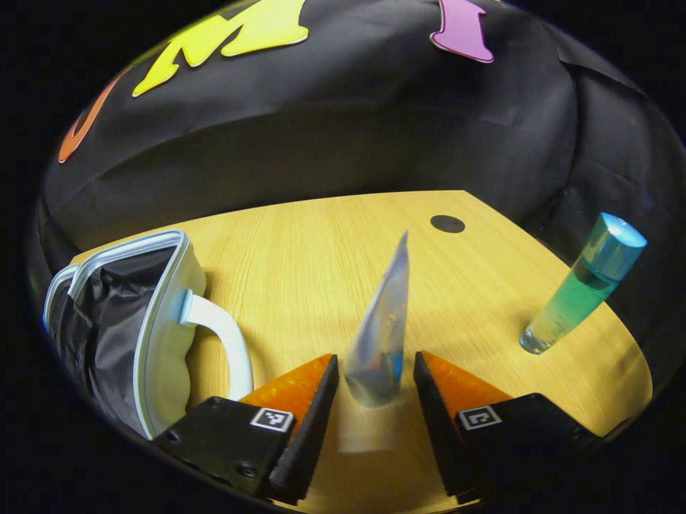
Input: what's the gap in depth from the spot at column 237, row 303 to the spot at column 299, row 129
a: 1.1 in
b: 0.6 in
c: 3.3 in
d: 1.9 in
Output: c: 3.3 in
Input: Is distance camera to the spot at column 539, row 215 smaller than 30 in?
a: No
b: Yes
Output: b: Yes
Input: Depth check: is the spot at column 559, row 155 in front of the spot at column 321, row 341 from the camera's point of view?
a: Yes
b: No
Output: b: No
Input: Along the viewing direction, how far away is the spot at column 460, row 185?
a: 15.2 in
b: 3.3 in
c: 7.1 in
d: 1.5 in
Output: a: 15.2 in
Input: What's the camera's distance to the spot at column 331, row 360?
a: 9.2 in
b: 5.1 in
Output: b: 5.1 in
